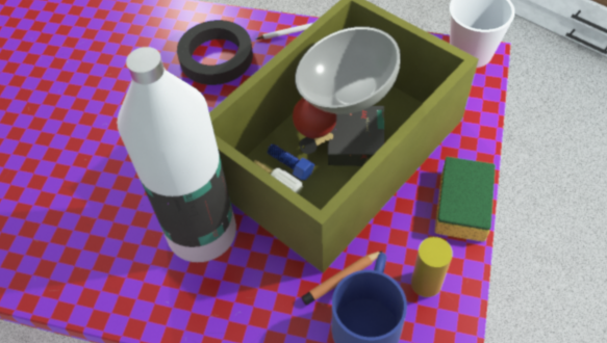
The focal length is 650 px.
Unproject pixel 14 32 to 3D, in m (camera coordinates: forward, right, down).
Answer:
(1.032, -0.465, -0.224)

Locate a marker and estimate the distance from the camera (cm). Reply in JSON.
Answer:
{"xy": [336, 278], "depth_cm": 76.6}

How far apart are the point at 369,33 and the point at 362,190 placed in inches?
8.37

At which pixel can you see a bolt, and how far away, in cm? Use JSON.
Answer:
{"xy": [292, 162], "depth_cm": 84.8}

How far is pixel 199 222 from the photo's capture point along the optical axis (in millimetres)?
721

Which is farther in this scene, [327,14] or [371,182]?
[327,14]

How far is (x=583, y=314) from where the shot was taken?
5.128 feet

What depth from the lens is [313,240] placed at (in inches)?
28.78

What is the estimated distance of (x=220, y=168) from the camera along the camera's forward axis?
2.295 feet

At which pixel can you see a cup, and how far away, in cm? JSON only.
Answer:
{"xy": [480, 17], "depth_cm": 95.6}

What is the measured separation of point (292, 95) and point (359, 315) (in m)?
0.312

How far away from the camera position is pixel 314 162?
0.869 meters

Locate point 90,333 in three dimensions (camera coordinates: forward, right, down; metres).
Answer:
(0.751, -0.247, 0.187)

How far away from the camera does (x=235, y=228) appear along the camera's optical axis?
2.686 ft

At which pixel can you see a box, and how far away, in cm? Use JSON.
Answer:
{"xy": [356, 137], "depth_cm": 85.5}

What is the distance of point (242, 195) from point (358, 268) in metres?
0.165

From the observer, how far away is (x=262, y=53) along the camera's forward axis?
987mm

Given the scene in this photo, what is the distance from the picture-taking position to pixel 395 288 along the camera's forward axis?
698mm

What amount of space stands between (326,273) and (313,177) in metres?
0.137
